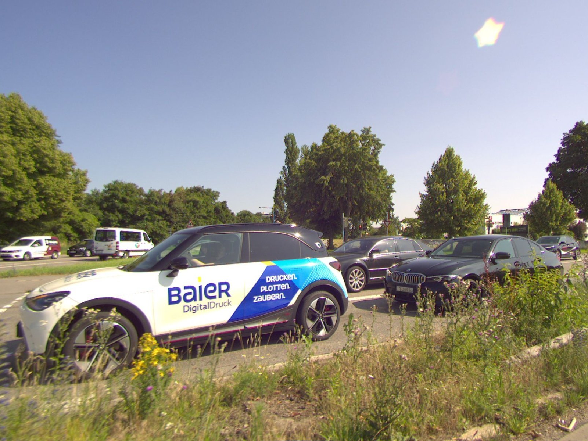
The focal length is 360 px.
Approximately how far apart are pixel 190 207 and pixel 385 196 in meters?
50.8

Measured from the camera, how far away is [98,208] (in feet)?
213

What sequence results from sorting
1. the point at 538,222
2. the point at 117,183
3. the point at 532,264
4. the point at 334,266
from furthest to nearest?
the point at 117,183, the point at 538,222, the point at 334,266, the point at 532,264

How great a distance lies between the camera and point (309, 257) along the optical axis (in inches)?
204

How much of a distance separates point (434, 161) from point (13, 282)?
1484 inches

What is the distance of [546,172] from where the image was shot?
5052 centimetres

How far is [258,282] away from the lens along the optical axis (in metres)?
4.67

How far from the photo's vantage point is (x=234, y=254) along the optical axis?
4552 millimetres

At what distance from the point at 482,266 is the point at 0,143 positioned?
1546 inches

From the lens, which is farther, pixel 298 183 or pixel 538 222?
pixel 538 222

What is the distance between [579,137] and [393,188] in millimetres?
34915

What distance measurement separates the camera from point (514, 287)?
4.62 metres

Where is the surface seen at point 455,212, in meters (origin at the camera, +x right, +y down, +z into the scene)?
(15.99, -0.75, 35.39)

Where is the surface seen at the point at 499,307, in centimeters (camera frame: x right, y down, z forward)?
(263, 106, 456)

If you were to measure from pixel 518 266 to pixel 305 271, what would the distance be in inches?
107

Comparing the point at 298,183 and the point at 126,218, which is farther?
the point at 126,218

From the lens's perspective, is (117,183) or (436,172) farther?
(117,183)

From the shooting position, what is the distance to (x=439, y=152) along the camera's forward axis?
3878 centimetres

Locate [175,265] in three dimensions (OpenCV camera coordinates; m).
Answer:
(-1.39, 0.51, 4.29)

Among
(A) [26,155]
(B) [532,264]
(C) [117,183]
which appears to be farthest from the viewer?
(C) [117,183]

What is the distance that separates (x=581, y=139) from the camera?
159 feet

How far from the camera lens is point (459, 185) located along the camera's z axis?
3565cm

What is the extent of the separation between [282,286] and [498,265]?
2.89m
